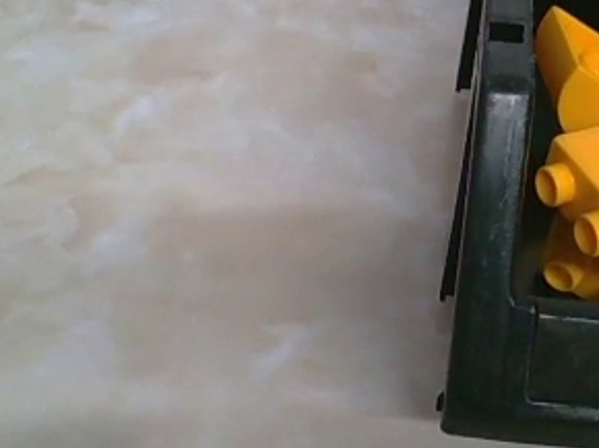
distance from camera to the surface at <284, 77> (cm) = 28.1
the surface at <335, 430> camera depth (cm) = 18.4
the surface at <587, 230> or the surface at <412, 137> in front = surface at <587, 230>
Euclidean distance the surface at <587, 230> to the surface at <236, 252> (cm) = 9.6
est. distance the surface at <412, 137> to the surface at <284, 77> (cm) = 5.2
